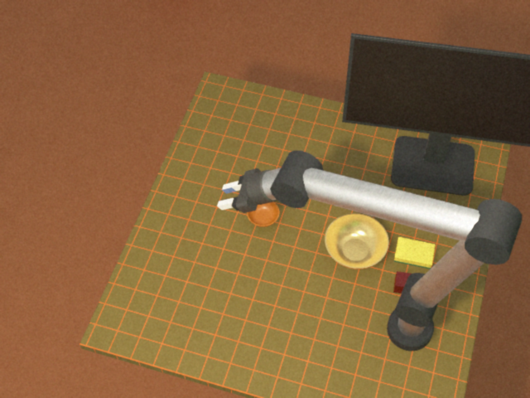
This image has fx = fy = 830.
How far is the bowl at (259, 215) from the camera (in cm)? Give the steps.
Actual size ≈ 8.1 cm
Edges: (248, 218), (278, 212)
Apparent size = √((278 − 248)² + (218 − 212)²) = 31 px
Distance from the camera = focal length × actual size ÷ apparent size = 830 × 8.1 ÷ 31 = 216.9 cm
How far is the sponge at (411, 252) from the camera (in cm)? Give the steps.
Actual size ≈ 9.3 cm
Edges: (396, 249), (432, 256)
Apparent size = √((432 − 396)² + (256 − 249)²) = 37 px
Distance from the camera = focal length × actual size ÷ apparent size = 830 × 9.3 ÷ 37 = 208.6 cm
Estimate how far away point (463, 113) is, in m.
2.058
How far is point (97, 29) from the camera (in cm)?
379.3
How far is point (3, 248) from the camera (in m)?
3.169
